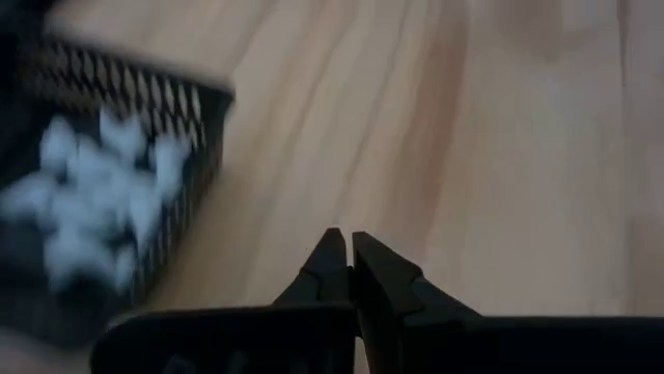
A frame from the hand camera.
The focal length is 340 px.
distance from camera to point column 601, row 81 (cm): 23.7
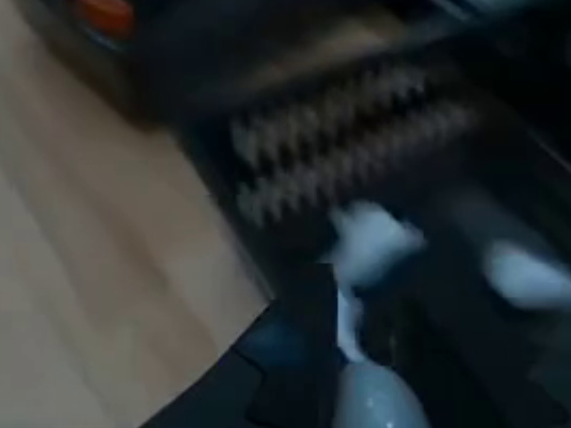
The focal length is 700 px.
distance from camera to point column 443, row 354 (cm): 7.8
